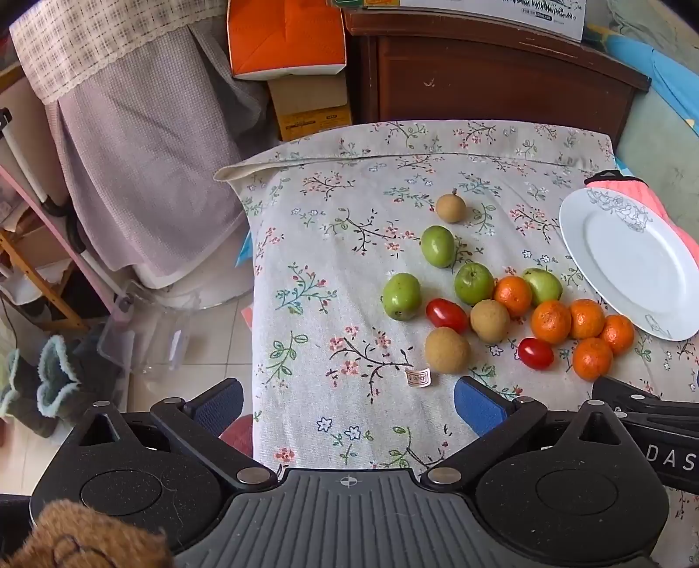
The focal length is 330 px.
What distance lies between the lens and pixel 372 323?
0.227 m

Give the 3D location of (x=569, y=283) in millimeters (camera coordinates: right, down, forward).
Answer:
(188, -16, 234)

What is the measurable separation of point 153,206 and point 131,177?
64mm

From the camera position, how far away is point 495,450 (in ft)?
0.218

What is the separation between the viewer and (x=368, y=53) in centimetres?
31.1

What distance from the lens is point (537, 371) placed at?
0.194m

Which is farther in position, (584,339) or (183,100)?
(183,100)

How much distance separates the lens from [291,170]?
1.155 feet

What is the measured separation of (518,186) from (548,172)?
8.3 cm

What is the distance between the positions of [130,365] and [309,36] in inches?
26.65

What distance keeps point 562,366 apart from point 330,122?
50.9 cm

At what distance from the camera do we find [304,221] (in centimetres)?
29.4

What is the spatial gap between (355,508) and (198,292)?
0.634 m

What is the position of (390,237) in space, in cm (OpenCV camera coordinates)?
(3.4, -5.6, 27.8)

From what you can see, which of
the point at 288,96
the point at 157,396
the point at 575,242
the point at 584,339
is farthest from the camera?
the point at 157,396

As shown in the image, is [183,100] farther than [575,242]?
Yes

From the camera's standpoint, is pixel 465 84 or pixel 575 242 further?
pixel 465 84

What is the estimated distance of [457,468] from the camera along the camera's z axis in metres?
0.062

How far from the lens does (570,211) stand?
270 millimetres

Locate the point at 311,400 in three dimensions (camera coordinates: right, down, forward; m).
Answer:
(-0.025, 0.061, 0.198)

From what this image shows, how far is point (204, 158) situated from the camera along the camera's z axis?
0.425 meters

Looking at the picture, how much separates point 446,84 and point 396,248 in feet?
0.841

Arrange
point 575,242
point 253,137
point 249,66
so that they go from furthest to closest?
point 253,137 → point 249,66 → point 575,242
